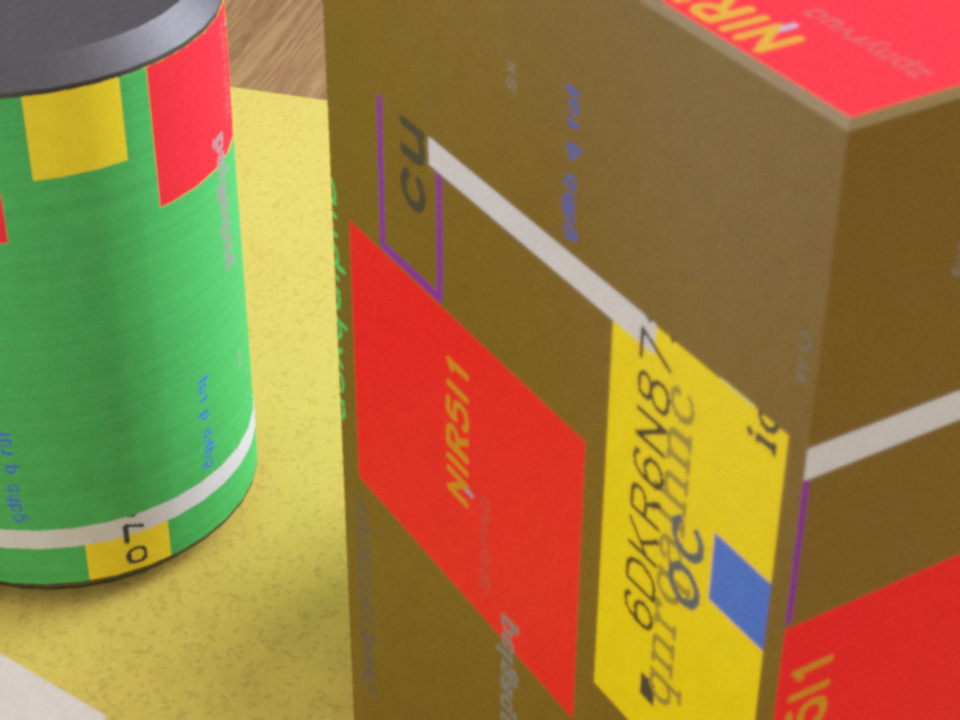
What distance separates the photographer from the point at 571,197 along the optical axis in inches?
8.11

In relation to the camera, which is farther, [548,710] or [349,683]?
[349,683]

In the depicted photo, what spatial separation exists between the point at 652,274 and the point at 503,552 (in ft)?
0.207

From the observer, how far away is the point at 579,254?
208mm

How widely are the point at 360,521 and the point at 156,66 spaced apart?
0.277ft

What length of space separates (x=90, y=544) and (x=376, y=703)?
78mm

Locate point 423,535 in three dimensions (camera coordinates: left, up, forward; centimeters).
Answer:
(0.8, -2.4, 26.9)

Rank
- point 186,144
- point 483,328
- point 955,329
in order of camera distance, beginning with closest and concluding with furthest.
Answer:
1. point 955,329
2. point 483,328
3. point 186,144

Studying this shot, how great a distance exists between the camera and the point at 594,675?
23.5cm

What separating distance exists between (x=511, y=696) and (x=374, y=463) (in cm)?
4.0

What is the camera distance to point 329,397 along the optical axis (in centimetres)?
41.9

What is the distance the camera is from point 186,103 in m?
0.326

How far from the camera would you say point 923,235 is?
0.174m

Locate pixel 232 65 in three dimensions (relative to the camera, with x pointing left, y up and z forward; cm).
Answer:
(25.3, 30.1, 198.0)

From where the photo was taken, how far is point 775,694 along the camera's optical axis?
19.9cm

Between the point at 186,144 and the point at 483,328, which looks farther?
the point at 186,144

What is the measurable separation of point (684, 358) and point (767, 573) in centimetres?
2.3

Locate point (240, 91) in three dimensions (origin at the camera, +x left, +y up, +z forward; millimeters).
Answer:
(67, 75, 540)

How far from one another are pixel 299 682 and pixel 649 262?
0.173 m

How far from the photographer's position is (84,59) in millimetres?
309

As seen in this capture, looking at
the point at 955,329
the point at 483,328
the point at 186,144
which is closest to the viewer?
the point at 955,329

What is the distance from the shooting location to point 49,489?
349 mm

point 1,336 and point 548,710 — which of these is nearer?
point 548,710
